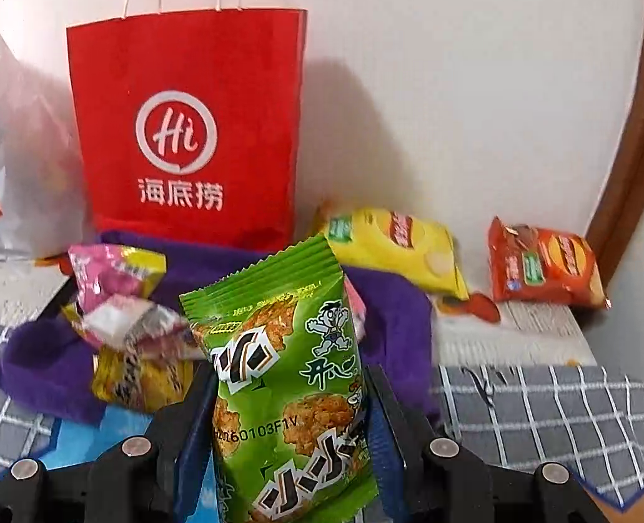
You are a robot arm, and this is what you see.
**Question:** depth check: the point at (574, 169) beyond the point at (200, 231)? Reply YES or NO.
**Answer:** YES

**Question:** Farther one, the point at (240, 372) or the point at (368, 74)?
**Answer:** The point at (368, 74) lies farther out.

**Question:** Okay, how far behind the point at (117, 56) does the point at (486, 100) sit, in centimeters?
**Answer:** 14.2 centimetres behind.

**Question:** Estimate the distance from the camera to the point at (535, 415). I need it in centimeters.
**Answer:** About 29.9 centimetres.

